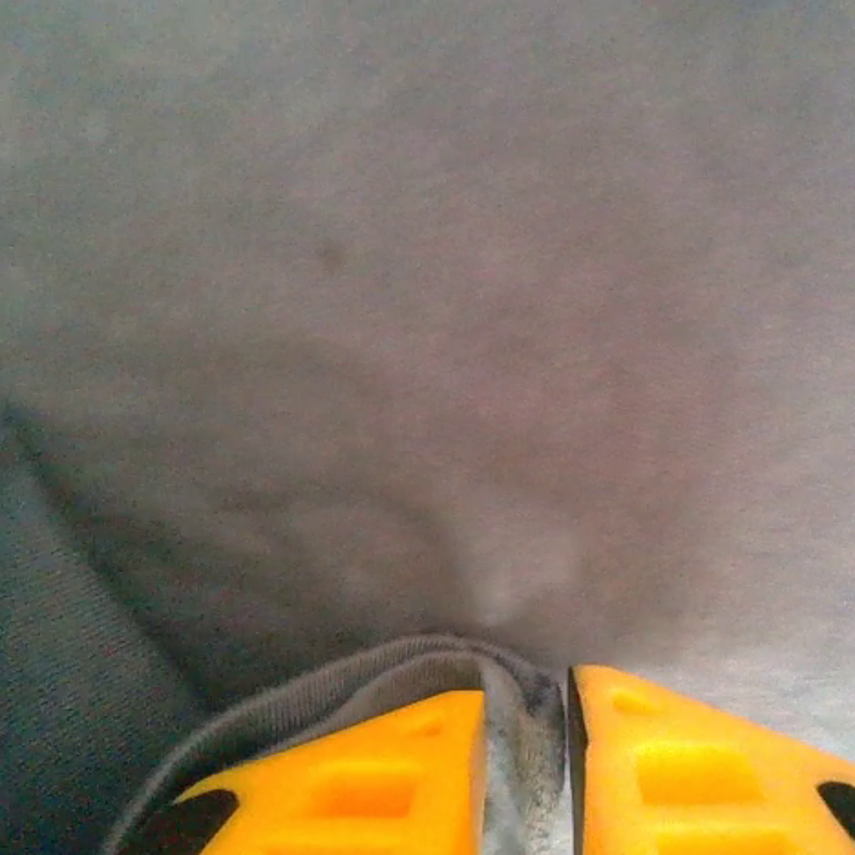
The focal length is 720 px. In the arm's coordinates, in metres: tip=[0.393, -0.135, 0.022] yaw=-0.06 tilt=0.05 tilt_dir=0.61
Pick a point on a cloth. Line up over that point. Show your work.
Cloth: pixel (523, 733)
Going straight down, the gripper lands at: (526, 706)
Gap right in the picture ≈ -0.001 m
Gap up in the picture ≈ -0.003 m
Picture right, in the arm's axes = (cos(yaw), sin(yaw)) = (cos(-0.06), sin(-0.06)) = (0.998, -0.060)
Picture up, in the arm's axes = (-sin(yaw), cos(yaw)) = (0.060, 0.998)
Move = gap right × picture right + gap up × picture up = -0.001 × (0.998, -0.060) + (-0.003) × (0.060, 0.998) = (-0.001, -0.003) m
Target = tip + move = (0.393, -0.135) + (-0.001, -0.003) = (0.392, -0.138) m
Length of the move = √((-0.001)² + (-0.003)²) = 0.003 m
Lined up already (within 0.02 m)? 0.003 < 0.02, so yes
